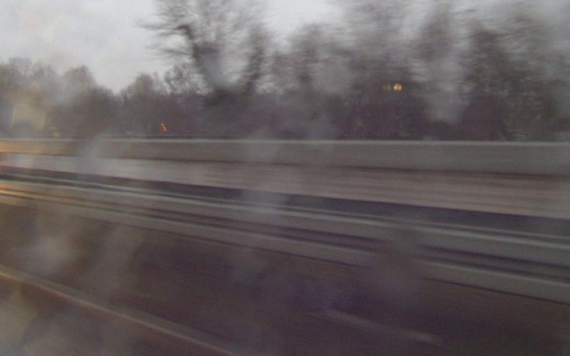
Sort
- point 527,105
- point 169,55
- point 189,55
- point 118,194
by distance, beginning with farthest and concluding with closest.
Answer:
point 169,55 → point 189,55 → point 527,105 → point 118,194

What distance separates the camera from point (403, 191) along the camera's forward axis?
3864mm

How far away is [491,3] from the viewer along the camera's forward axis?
19.3 meters

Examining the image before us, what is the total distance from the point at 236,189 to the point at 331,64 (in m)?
12.6

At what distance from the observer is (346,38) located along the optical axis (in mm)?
23119

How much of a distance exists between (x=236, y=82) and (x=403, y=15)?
13.3 metres

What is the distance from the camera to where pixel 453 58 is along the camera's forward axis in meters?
23.7

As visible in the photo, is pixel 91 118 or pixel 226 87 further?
pixel 91 118

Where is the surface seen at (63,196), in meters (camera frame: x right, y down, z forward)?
(-2.48, 0.19, 6.63)

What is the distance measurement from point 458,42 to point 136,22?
1792cm

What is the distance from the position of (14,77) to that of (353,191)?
2651 inches

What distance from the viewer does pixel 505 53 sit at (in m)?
21.9

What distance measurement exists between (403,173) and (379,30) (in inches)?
761

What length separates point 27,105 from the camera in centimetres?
6411

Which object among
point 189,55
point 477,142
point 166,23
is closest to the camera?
point 477,142

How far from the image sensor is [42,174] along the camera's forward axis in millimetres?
8809

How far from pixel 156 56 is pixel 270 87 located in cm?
841

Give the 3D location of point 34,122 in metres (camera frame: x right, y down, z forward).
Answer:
(-25.88, -5.68, 60.55)

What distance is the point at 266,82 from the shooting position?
116ft

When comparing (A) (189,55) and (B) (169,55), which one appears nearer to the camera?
(A) (189,55)

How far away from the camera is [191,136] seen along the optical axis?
109 feet

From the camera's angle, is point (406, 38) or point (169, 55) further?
point (169, 55)

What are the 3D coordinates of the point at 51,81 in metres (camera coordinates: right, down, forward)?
(-26.06, -10.48, 64.98)
